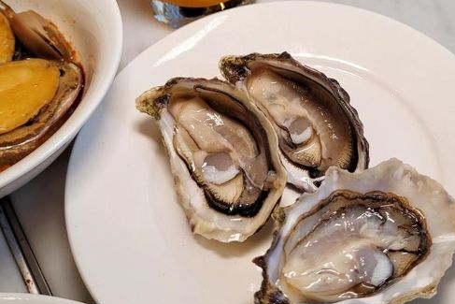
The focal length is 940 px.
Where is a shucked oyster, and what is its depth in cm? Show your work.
Position in the image: (219, 154)
Edge pixels: (179, 78), (254, 231)
Span in the image = √((254 - 179)² + (231 - 78)²) = 170 px
True span ≈ 7.6 cm
Depth = focal length × true span / span in the image = 940 × 7.6 / 170 = 42.0 cm
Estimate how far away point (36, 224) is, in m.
0.43
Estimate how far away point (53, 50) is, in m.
0.44
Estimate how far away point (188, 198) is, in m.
0.40
